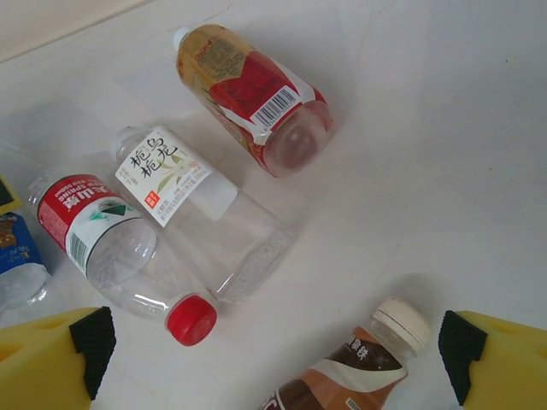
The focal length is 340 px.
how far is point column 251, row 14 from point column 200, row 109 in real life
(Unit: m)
Approx. 0.121 metres
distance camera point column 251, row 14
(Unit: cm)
Approx. 35.8 centimetres
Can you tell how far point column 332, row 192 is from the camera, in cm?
Approx. 26.1 centimetres
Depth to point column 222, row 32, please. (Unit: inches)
Approx. 11.0 inches
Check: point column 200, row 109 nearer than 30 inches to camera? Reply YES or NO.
YES
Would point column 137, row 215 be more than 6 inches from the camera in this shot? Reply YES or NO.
YES
